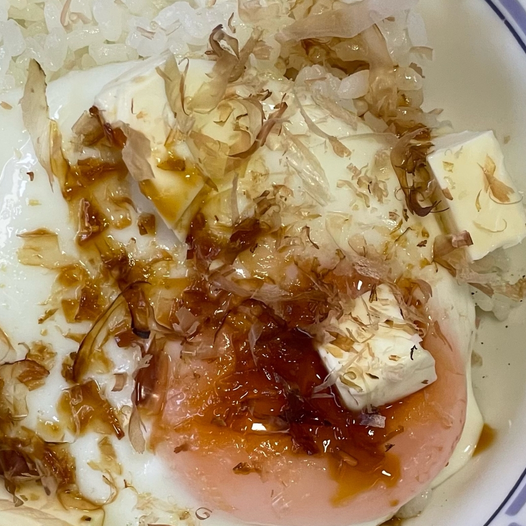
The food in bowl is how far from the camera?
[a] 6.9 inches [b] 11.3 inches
a
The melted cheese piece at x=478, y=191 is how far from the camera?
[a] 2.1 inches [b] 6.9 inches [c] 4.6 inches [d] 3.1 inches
b
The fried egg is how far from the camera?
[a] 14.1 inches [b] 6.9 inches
b
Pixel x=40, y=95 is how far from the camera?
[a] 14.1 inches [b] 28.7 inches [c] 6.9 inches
c
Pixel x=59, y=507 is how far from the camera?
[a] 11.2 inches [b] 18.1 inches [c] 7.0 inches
c
